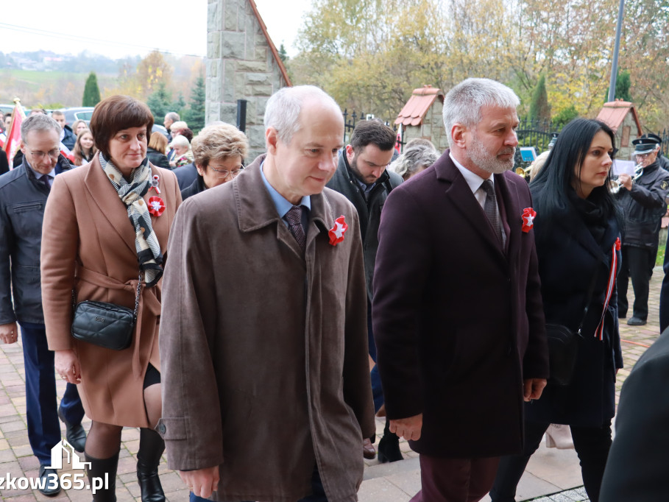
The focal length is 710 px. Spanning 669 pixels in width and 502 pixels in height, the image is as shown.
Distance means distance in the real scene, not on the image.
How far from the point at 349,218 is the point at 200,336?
0.71m

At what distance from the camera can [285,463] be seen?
2.31 meters

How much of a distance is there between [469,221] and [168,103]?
33.3 metres

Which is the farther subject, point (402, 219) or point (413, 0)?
point (413, 0)

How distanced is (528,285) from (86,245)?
2.01 m

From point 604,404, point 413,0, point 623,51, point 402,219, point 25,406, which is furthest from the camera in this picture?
point 413,0

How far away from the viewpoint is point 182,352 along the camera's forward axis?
2.20 meters

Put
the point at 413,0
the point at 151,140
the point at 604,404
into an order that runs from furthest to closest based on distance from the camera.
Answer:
the point at 413,0, the point at 151,140, the point at 604,404

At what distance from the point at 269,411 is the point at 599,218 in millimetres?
1943

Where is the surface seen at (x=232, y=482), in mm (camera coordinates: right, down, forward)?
(-331, 754, 2306)

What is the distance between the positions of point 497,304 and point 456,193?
17.9 inches

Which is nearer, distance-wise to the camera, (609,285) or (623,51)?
(609,285)

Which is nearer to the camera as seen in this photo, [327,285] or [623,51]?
[327,285]

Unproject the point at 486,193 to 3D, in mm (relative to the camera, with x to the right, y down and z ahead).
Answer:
(619, -233, 2906)

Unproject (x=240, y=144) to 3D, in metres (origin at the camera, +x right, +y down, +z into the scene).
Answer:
(-0.54, -0.61, 4.09)

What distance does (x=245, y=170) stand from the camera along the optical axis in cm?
243

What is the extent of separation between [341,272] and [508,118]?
95cm

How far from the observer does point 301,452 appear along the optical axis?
233cm

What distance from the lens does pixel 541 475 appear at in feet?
13.9

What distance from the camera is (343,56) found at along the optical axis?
156 feet

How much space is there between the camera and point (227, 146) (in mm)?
4011

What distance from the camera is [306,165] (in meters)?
2.22

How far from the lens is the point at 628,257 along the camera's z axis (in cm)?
874
